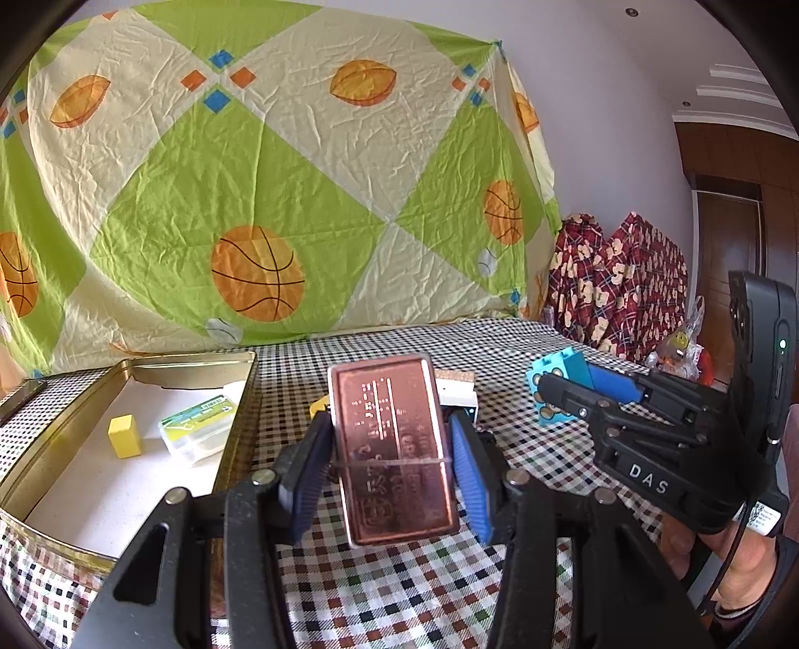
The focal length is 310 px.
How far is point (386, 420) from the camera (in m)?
0.110
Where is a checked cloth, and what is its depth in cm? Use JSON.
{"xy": [423, 593], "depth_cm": 11.8}
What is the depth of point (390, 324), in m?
0.587
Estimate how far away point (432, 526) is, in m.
0.094
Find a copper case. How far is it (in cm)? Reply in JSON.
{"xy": [392, 445], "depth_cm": 10.6}
